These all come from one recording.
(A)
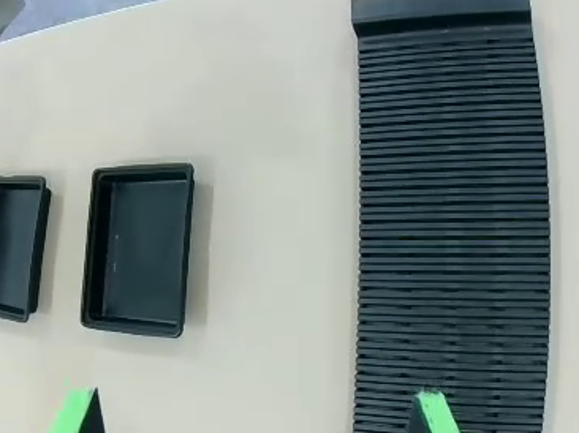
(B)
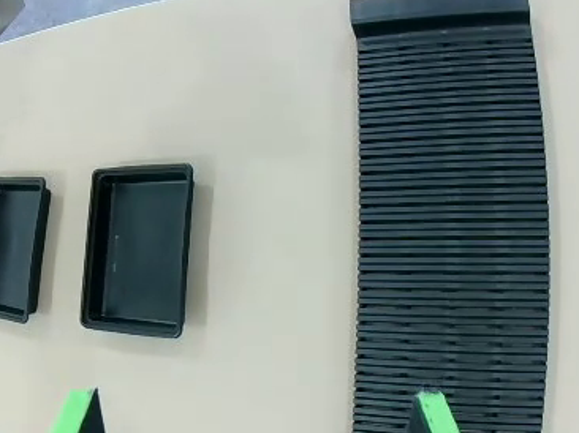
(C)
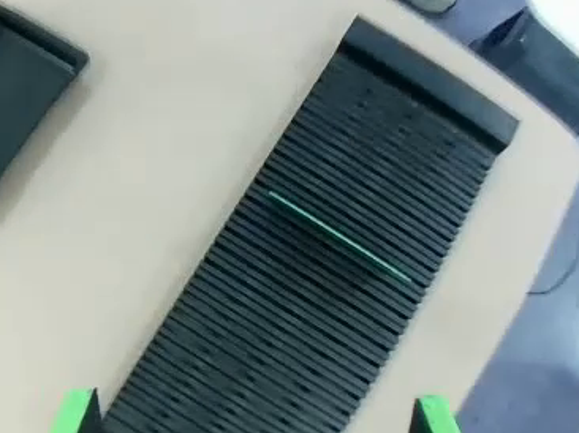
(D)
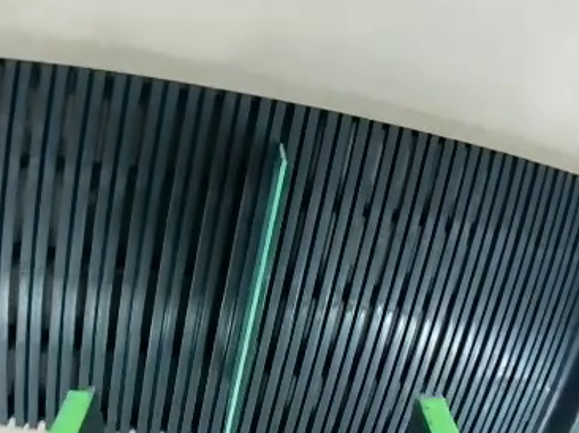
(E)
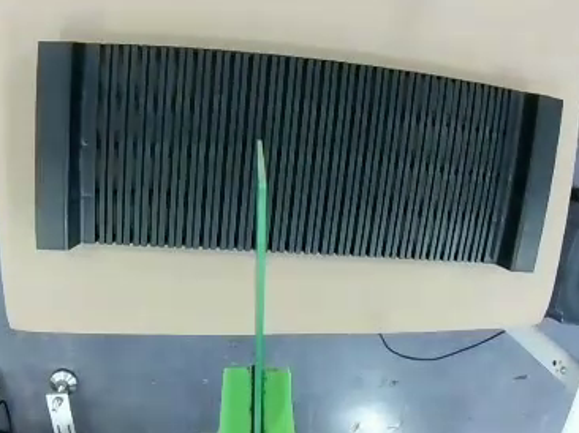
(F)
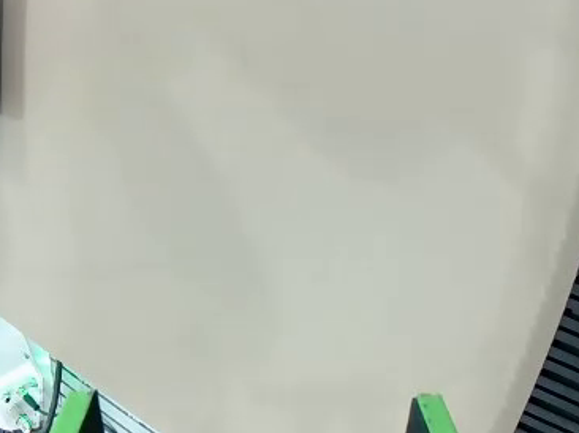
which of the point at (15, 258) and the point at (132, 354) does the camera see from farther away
The point at (15, 258).
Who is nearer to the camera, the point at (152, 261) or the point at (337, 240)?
The point at (337, 240).
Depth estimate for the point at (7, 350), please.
829 mm.
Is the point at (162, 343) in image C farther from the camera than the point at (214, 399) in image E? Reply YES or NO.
NO.
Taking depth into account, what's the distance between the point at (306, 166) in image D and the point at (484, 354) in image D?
160 mm.
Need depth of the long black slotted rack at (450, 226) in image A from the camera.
507 mm.
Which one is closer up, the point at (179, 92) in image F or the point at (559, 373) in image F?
The point at (559, 373) in image F.
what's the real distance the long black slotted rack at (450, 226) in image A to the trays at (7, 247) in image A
585 mm.
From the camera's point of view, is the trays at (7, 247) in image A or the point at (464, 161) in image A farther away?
The trays at (7, 247) in image A.
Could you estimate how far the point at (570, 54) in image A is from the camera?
504 mm.
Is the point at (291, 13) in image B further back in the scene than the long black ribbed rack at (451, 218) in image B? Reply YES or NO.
YES.
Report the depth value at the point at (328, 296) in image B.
561 mm.
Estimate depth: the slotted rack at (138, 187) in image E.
482 mm.
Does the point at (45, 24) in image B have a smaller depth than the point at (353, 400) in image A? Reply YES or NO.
NO.
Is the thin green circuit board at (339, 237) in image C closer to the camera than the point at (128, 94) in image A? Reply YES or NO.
YES.
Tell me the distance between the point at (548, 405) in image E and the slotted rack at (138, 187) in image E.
1874 mm.
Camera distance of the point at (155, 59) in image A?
676 mm.
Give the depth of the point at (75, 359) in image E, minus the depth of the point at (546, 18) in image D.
1167 mm.
